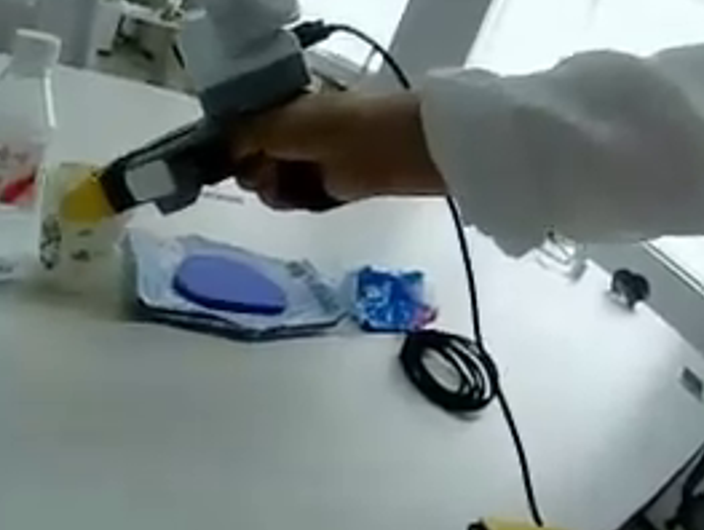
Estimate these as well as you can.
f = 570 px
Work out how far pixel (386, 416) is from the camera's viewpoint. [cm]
about 43.9 cm
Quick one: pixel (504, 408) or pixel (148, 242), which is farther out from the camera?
pixel (504, 408)
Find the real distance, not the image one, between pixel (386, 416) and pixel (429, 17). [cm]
about 323.0 cm
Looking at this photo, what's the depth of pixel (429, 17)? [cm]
about 320.0 cm
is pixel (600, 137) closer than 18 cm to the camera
no
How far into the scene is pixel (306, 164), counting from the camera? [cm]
about 33.9 cm
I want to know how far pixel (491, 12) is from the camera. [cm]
about 287.2 cm
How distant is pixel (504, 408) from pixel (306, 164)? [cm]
about 34.7 cm
